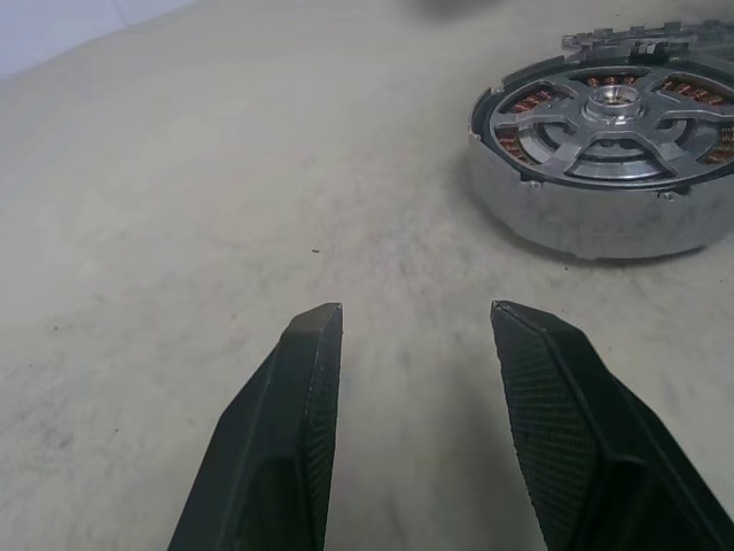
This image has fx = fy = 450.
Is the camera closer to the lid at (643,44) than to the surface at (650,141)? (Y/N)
N
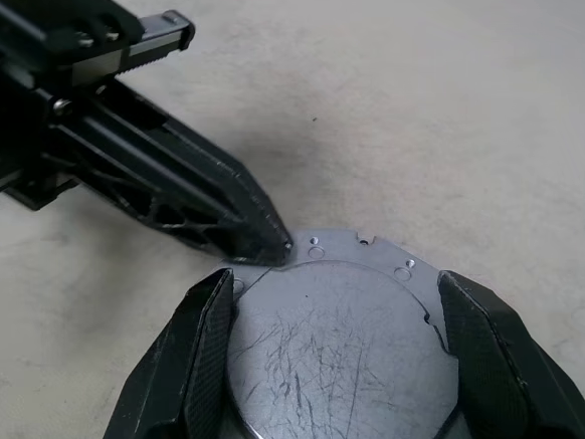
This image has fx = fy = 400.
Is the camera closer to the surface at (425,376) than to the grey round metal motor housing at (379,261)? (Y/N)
Y
